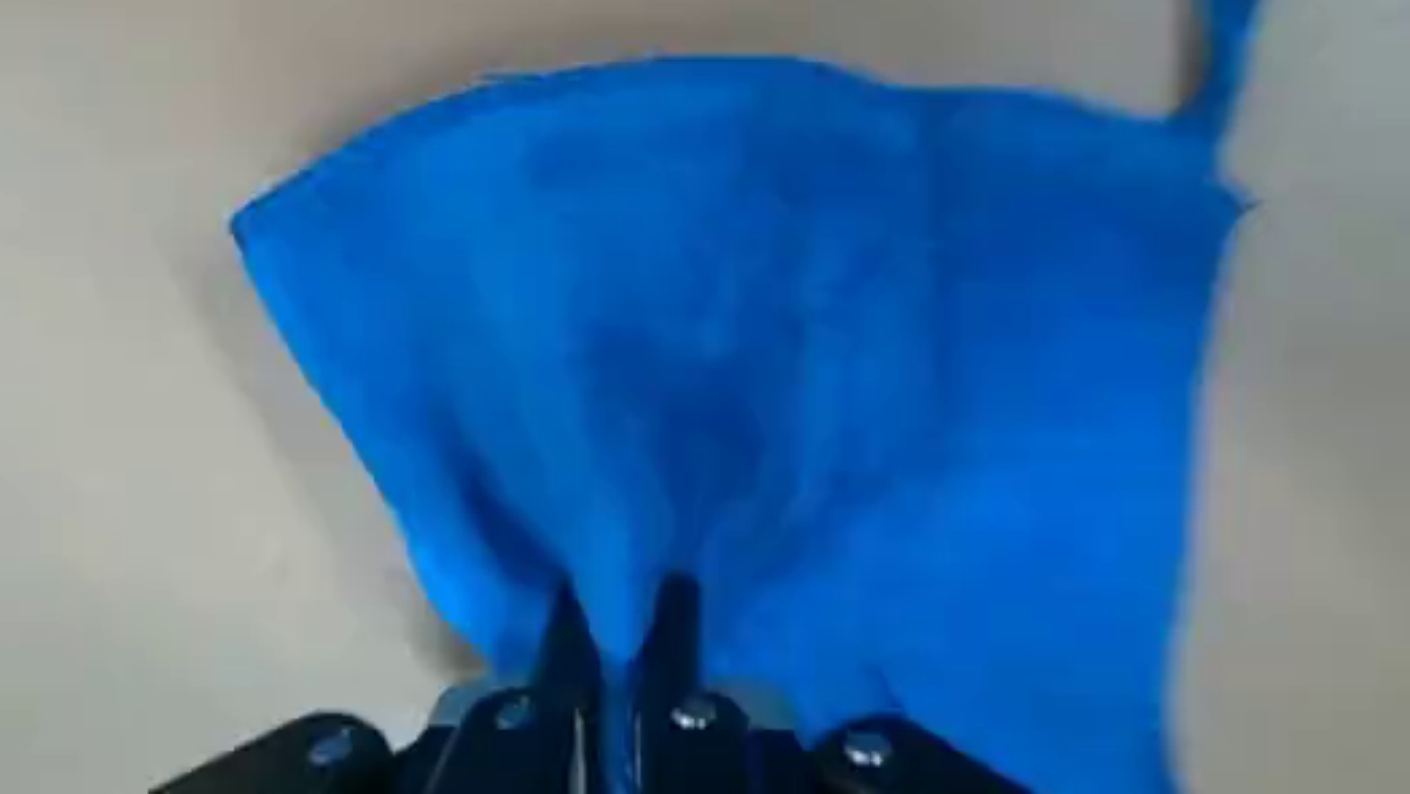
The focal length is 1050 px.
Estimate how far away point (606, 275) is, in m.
0.153
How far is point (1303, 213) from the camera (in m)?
0.183
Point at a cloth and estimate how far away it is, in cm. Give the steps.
Pixel: (832, 343)
Endpoints: (256, 283), (1197, 367)
Apparent span = sqrt((1197 - 256)^2 + (367 - 283)^2) = 945 px
Real span: about 15.0 cm
Distance = focal length * real span / apparent span = 1050 * 15.0 / 945 = 16.7 cm
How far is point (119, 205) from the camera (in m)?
0.180
